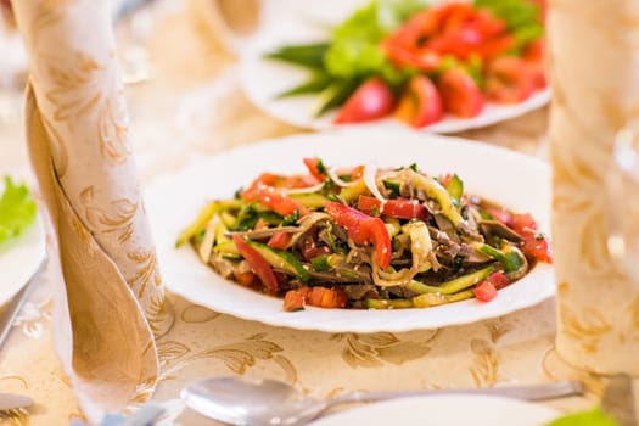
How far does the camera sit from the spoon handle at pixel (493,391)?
71.1 centimetres
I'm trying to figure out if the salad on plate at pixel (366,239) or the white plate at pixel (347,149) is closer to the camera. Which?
The salad on plate
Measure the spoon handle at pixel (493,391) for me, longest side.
13.0 centimetres
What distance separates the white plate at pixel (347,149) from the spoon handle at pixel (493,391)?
31.4 centimetres
